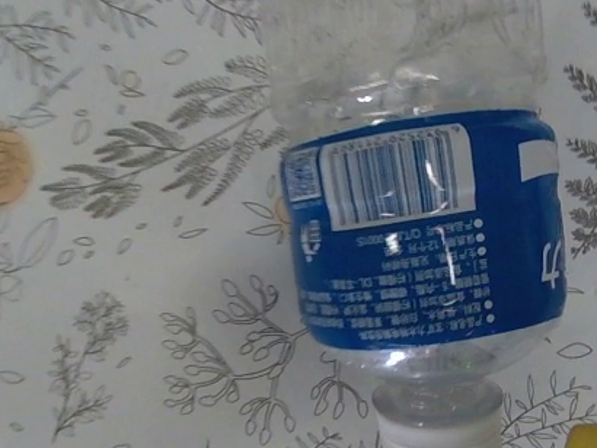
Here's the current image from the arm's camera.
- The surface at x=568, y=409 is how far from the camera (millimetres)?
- 169 mm
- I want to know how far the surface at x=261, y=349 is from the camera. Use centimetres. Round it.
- 18 cm
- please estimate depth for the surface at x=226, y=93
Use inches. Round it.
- 7 in
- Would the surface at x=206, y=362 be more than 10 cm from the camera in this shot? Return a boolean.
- true
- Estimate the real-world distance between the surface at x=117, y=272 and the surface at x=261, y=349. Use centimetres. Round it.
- 5 cm
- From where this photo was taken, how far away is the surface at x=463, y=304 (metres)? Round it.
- 0.11 m
